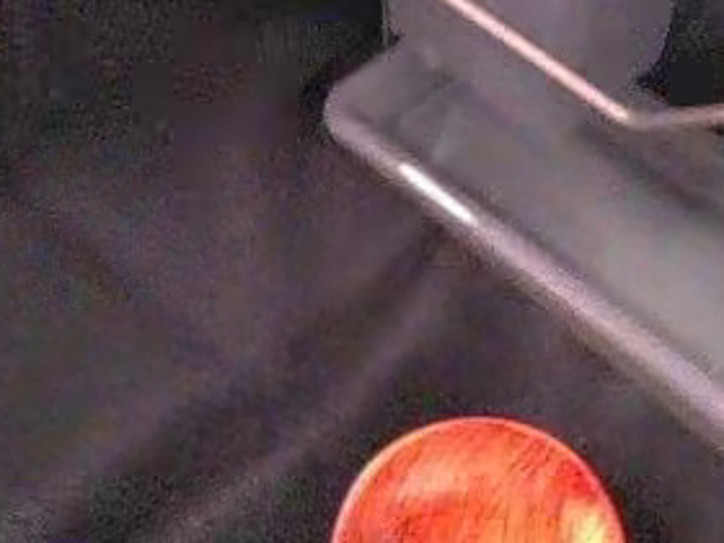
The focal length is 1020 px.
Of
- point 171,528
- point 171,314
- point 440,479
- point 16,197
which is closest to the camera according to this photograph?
point 440,479

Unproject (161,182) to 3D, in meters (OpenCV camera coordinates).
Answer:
(-0.057, -0.025, 0.290)

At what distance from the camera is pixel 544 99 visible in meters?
0.243

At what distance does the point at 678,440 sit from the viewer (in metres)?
0.244

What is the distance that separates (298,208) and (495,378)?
7.3 centimetres

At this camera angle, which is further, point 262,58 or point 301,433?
point 262,58

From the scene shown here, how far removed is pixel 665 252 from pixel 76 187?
0.163 metres

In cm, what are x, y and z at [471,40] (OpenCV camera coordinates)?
(2.6, -5.5, 24.4)

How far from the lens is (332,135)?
29.2 cm

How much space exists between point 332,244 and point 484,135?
0.165 ft

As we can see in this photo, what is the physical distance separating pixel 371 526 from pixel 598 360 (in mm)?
77

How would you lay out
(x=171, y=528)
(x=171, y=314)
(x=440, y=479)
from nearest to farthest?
(x=440, y=479), (x=171, y=528), (x=171, y=314)

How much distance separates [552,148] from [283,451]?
106 mm

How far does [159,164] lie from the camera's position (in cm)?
29.3

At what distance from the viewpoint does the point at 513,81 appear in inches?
9.65

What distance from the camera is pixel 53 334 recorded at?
0.271 metres

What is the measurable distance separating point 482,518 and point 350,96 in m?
0.122

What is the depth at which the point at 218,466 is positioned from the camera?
25.1cm

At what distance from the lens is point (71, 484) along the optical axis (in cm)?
25.2

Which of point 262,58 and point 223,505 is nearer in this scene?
point 223,505

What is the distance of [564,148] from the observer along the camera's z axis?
0.271m

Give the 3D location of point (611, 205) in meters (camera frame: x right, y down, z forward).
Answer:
(0.064, -0.017, 0.263)

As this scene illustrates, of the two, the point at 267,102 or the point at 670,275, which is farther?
the point at 267,102
